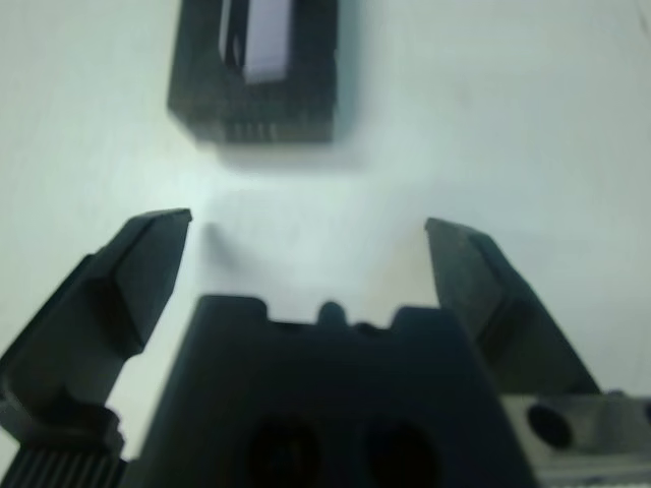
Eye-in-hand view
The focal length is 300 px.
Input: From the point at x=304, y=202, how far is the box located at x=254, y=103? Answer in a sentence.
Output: The 3D distance between the point at x=304, y=202 and the box located at x=254, y=103 comes to 0.041 m.
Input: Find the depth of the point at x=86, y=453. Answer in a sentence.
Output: Along the camera's viewing axis, the point at x=86, y=453 is 0.054 m out.
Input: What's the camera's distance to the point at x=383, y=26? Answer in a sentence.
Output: Measured from the camera, the point at x=383, y=26 is 0.125 m away.
